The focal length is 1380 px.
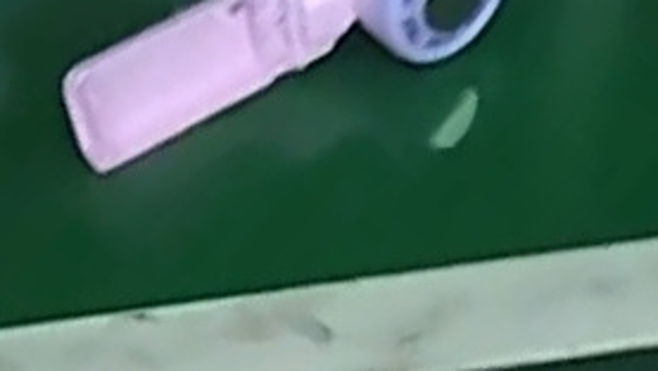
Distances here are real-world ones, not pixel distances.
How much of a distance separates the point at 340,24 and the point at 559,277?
0.134 m

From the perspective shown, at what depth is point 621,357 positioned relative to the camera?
41.8 cm

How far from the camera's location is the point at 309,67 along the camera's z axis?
51.4 centimetres

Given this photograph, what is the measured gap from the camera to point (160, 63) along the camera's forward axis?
475 millimetres

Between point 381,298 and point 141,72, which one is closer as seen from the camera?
point 381,298

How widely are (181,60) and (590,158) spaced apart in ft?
1.590

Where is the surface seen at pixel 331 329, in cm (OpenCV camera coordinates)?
(0.1, 4.4, 42.3)

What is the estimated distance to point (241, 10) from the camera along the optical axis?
1.588 ft

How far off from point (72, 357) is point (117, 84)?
0.101 meters

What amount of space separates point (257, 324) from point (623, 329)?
0.112 m

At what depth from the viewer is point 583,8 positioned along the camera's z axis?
88.2 cm

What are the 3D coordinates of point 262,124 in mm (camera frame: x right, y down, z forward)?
(-26, -23, 532)

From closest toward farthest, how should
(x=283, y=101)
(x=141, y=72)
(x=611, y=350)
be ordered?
(x=611, y=350), (x=141, y=72), (x=283, y=101)

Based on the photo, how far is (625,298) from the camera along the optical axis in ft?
1.402

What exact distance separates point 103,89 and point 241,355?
108 mm

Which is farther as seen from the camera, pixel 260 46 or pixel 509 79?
pixel 509 79

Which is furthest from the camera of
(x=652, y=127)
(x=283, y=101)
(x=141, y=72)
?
(x=652, y=127)

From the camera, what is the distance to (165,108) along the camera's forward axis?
48.7 cm

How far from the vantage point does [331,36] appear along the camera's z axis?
1.666 feet

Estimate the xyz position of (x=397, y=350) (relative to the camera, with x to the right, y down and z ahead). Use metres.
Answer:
(0.021, 0.050, 0.413)

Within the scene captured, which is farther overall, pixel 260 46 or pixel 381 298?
pixel 260 46

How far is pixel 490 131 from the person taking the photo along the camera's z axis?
914mm

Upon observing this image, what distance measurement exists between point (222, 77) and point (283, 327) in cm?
11.0
